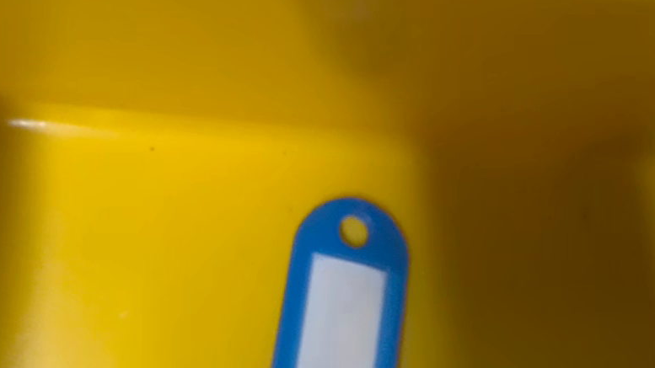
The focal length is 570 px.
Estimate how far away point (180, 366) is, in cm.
10.5
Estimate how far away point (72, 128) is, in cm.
10.8
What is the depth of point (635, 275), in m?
0.12
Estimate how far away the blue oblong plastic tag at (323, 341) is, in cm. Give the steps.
True size ≈ 2.2 cm
Opposite edges: (277, 334), (398, 353)
Size in the image = √((398 - 277)² + (353 - 334)²) = 122 px
Distance = focal length · true size / size in the image = 570 · 2.2 / 122 = 10.3 cm
